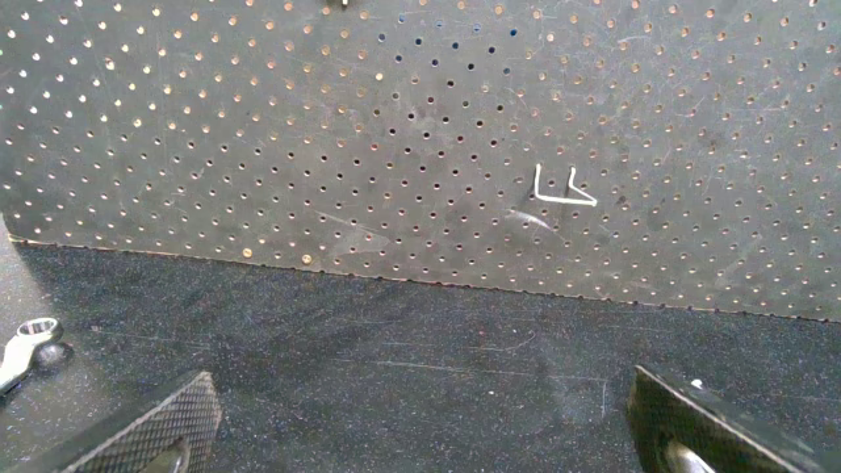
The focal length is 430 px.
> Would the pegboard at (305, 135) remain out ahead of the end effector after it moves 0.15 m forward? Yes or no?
Yes
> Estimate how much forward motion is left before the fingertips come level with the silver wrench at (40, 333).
13.9 cm
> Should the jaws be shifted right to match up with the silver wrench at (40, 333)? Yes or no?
No
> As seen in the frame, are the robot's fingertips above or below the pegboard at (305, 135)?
Below
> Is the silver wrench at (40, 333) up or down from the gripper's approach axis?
Down
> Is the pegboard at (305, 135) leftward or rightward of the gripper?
Left
